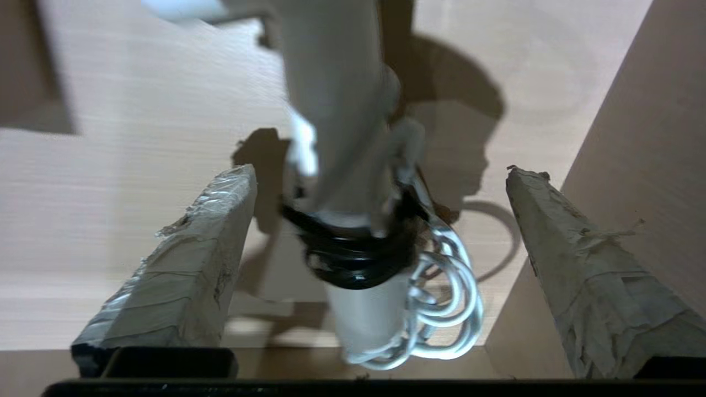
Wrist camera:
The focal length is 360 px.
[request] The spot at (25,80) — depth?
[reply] around 36.3 centimeters
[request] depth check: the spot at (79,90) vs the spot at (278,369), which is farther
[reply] the spot at (278,369)
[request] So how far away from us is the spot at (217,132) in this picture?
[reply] around 41.4 centimeters
